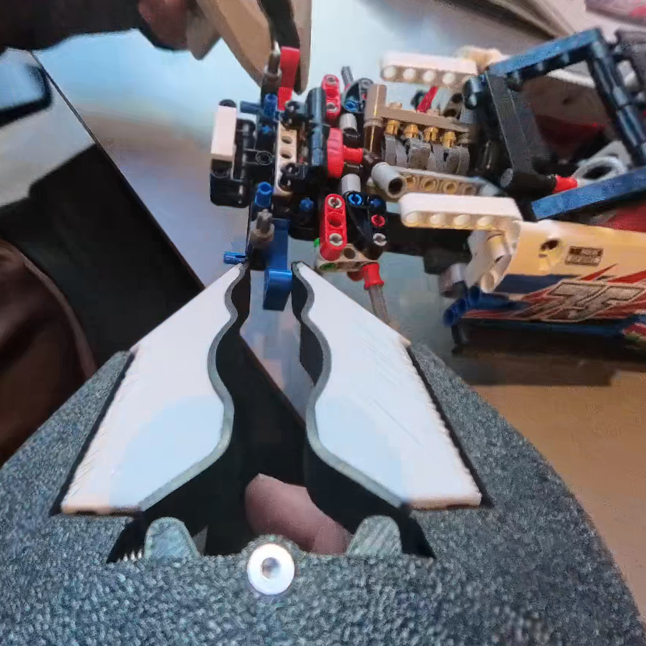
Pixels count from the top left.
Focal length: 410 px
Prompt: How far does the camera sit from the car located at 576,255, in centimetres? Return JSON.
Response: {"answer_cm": 13.4}

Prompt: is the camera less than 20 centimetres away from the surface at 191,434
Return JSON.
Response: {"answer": true}

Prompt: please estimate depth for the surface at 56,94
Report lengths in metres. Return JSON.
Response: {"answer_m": 1.375}

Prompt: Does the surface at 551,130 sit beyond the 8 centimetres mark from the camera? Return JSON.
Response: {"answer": true}

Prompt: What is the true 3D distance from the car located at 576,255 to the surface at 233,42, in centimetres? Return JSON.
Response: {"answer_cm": 16.2}

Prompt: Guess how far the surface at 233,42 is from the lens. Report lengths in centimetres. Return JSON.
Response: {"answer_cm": 17.4}

